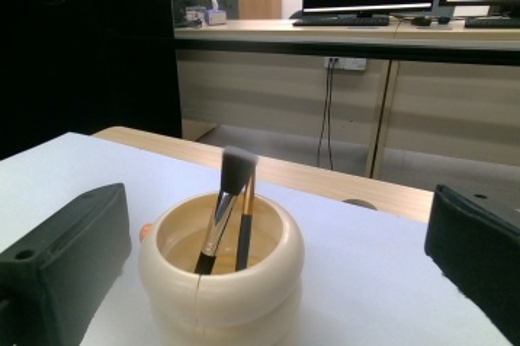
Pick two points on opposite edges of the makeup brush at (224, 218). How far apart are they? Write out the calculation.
Real span ≈ 8.4 cm
Opposite edges: (213, 268), (241, 150)
Span in the image = sqrt((241 - 213)^2 + (268 - 150)^2) = 121 px
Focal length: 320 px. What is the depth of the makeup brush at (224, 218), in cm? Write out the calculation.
Depth = focal length * real span / span in the image = 320 * 8.4 / 121 = 22.2 cm
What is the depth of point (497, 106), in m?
1.195
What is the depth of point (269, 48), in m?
1.077
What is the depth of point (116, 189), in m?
0.085
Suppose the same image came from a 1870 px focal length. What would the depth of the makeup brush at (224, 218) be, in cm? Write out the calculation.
Depth = focal length * real span / span in the image = 1870 * 8.4 / 121 = 129.8 cm
